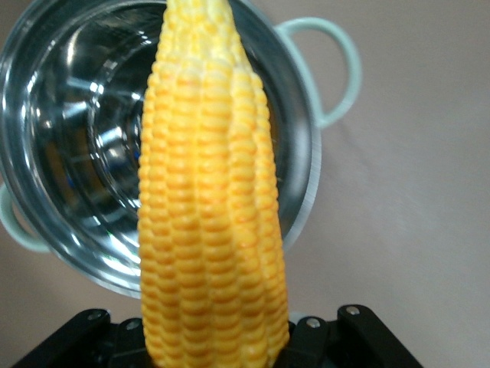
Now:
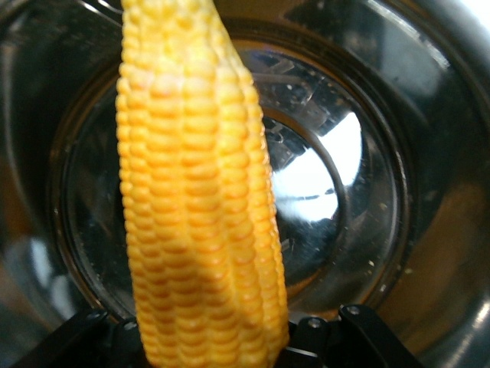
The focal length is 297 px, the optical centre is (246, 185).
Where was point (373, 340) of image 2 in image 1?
on the gripper
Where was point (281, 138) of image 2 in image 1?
hidden
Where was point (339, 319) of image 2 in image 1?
on the gripper
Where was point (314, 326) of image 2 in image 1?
on the gripper
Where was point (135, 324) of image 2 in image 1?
on the gripper
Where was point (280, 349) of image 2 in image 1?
on the gripper
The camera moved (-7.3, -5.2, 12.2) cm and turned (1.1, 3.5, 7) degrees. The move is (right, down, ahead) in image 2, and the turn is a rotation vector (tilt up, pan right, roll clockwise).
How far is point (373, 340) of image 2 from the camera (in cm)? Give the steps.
In image 1: it moves with the camera, so can't triangulate
Depth by eye ≈ 8.7 cm
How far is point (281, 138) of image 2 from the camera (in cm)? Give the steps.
In image 1: hidden, so can't triangulate
Depth by eye ≈ 19.0 cm
